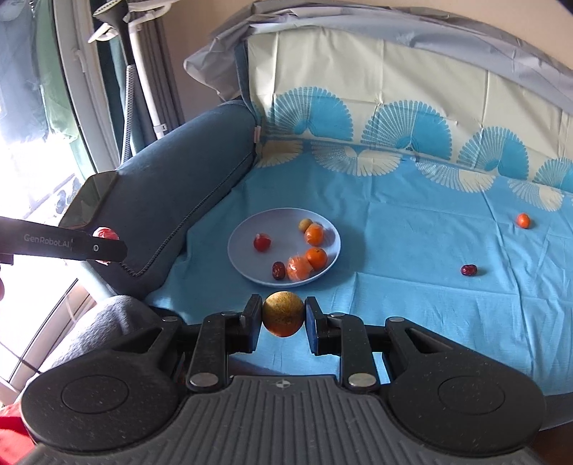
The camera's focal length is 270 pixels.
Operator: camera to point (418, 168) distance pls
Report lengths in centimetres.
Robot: 66.0
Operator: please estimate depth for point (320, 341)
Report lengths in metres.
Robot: 0.094
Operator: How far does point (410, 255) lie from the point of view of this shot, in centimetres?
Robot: 44.8
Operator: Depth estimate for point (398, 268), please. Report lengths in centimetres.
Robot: 42.9
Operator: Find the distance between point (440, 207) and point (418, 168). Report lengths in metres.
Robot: 0.172
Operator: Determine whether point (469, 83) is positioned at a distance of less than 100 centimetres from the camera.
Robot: Yes.
